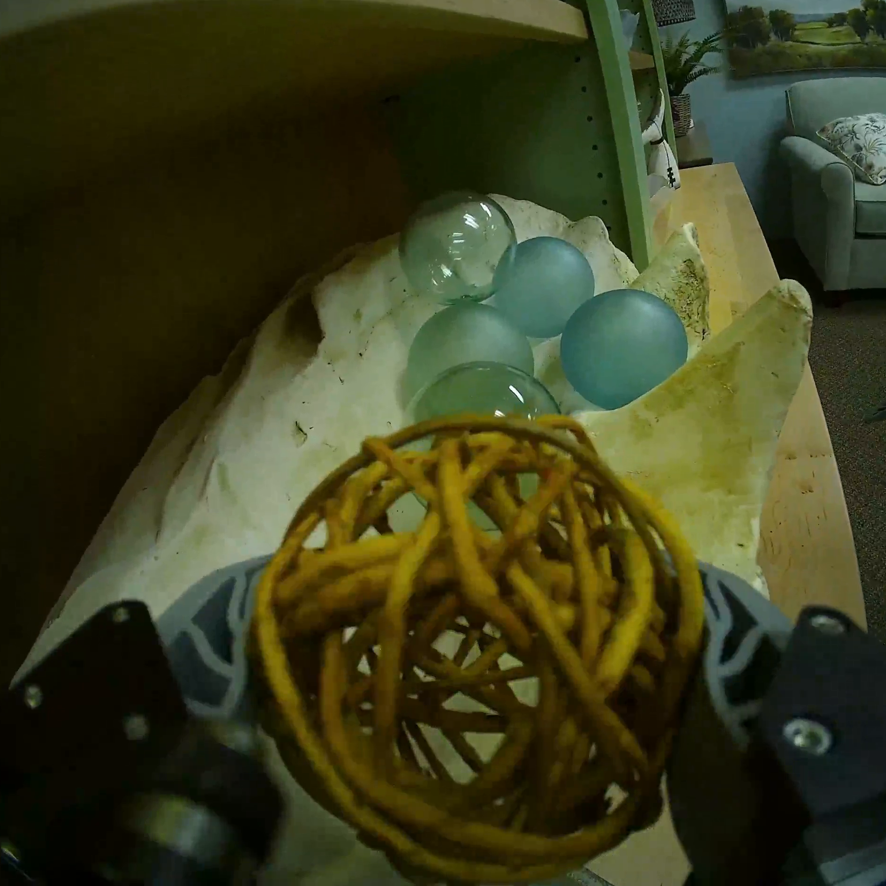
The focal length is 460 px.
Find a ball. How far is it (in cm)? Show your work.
Location: (624, 342)
Endpoints: (569, 380), (671, 309)
Span in pixels = sqrt((671 - 569)^2 + (380 - 309)^2) = 124 px
Physical span: about 8.3 cm
Depth = focal length * physical span / span in pixels = 460 * 8.3 / 124 = 30.8 cm
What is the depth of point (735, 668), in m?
0.067
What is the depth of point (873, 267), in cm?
163.6
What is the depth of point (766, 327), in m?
0.209
